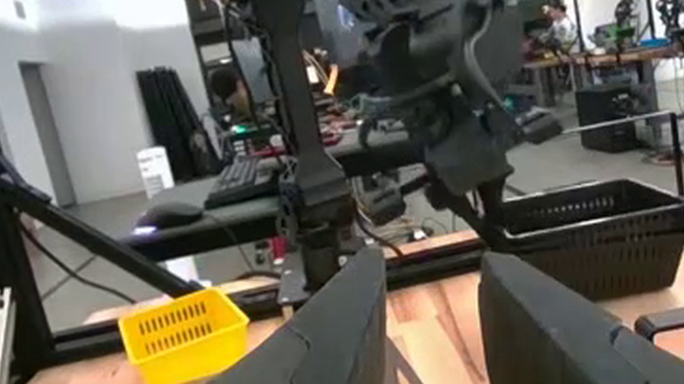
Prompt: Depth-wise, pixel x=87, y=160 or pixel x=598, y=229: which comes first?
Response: pixel x=598, y=229

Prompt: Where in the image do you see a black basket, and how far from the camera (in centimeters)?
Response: x=593, y=238, 53.9 cm

